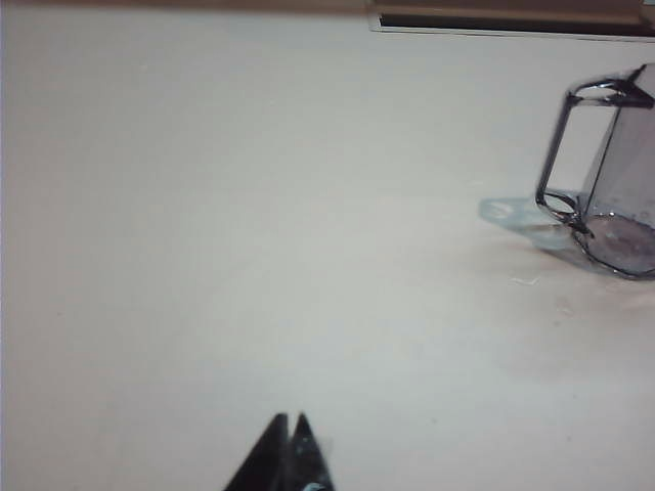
Question: I'm wondering how far the spot at pixel (28, 465) is from the spot at pixel (602, 371). Measure in cm.
Answer: 26.5

Question: Compute the depth of the spot at pixel (237, 60) in camera coordinates. Measure in cm.
Answer: 50.2

Question: whats closer to the camera the spot at pixel (202, 154) or the spot at pixel (160, 429)
Answer: spot at pixel (160, 429)

